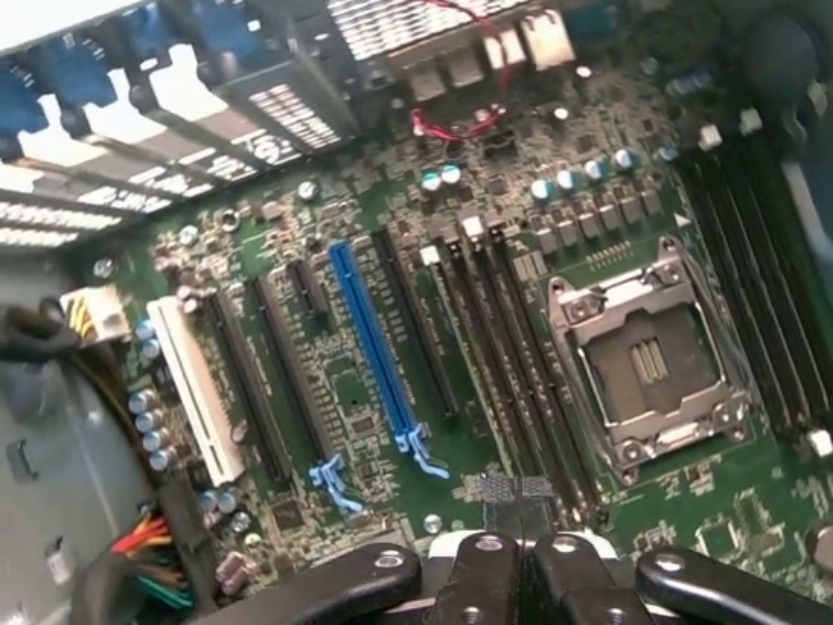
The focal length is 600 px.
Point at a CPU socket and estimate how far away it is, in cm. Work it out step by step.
Pixel: (644, 349)
Opposite edges: (619, 274), (681, 447)
Size in pixels = sqrt((681 - 619)**2 + (447 - 274)**2) = 184 px
Physical size ~ 8.5 cm
Depth = focal length * physical size / size in pixels = 600 * 8.5 / 184 = 27.7 cm
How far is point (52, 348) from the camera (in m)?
0.23
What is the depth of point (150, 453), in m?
0.27
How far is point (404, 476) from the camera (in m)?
0.28
